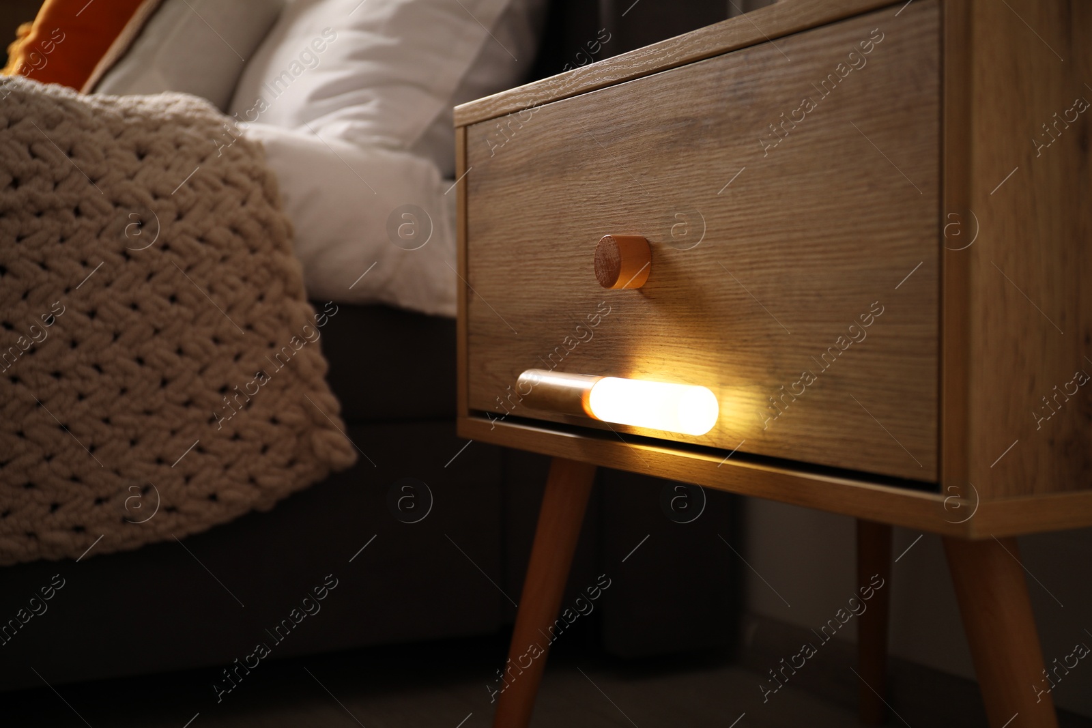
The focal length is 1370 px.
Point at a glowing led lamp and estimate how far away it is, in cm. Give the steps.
Location: (625, 400)
Edges: (520, 384), (719, 415)
Size in pixels = sqrt((719 - 520)^2 + (415 - 384)^2) = 201 px
Real size: about 15.0 cm
Depth = focal length * real size / size in pixels = 1370 * 15.0 / 201 = 102.2 cm
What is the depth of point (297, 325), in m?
1.482
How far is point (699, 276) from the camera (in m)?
1.030
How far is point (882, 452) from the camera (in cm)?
92.5
